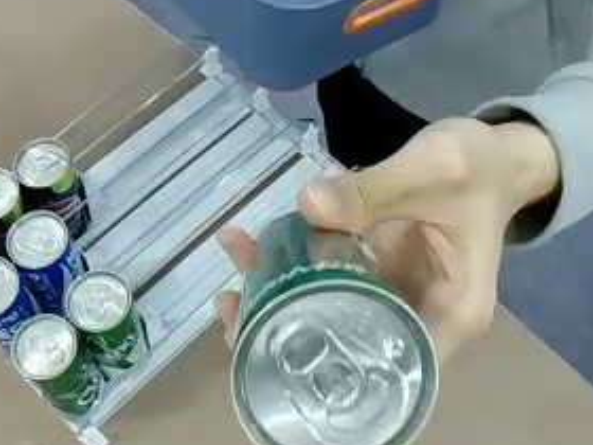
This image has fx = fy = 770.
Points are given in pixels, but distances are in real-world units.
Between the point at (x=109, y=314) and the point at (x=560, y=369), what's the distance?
Roughly 17.1 in.

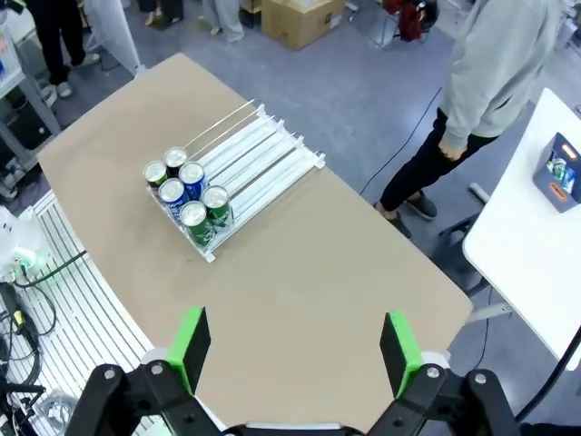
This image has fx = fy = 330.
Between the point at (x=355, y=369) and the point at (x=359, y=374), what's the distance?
Roughly 0.6 in.

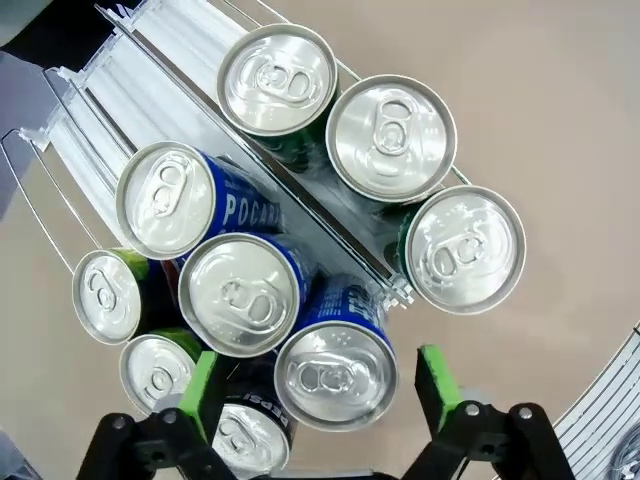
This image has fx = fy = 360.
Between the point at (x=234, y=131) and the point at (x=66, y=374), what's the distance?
Roughly 12.8 in.

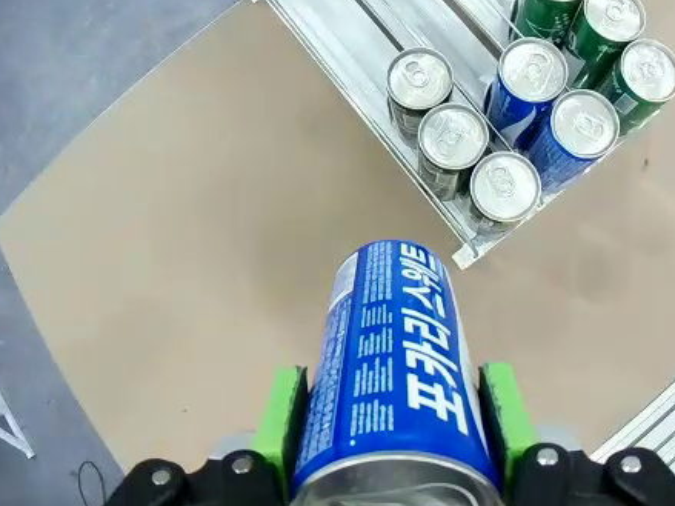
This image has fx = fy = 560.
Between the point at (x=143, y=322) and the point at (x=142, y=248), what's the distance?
Roughly 3.0 in.

